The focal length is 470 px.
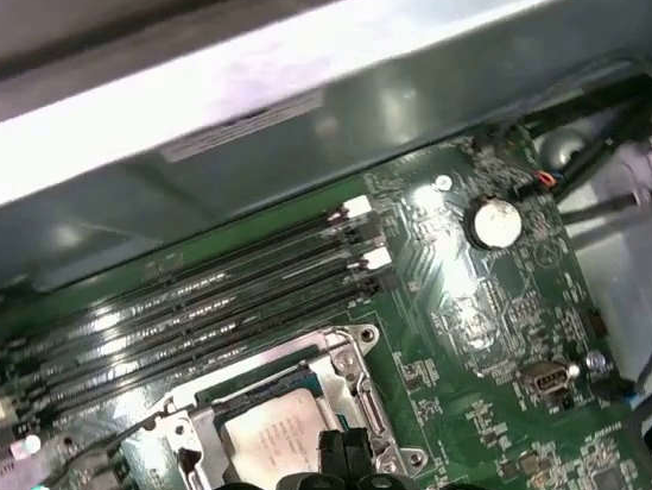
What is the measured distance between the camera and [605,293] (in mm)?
220

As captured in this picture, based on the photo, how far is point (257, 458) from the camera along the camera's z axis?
7.06 inches

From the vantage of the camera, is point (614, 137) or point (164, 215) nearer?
point (164, 215)

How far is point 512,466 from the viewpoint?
19.7 cm

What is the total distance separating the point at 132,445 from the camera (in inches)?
7.19

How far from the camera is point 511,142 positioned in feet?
0.664

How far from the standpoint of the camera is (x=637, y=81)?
219mm

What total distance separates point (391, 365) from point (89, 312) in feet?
0.405

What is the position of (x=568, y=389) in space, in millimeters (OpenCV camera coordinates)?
(100, 60, 193)

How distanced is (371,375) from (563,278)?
0.305ft

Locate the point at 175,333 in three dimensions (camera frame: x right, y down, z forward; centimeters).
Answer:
(-6.0, 3.5, 18.5)

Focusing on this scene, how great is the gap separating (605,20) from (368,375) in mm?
138

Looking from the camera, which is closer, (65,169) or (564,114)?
(65,169)

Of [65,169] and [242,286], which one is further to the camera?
[242,286]

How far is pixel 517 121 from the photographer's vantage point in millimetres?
202

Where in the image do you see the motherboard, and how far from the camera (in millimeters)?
[470, 368], 198 millimeters

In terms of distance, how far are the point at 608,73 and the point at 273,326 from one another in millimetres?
176

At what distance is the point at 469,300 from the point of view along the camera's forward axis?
7.82 inches

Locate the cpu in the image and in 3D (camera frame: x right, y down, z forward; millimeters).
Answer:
(274, 431), at (-20, 73, 180)
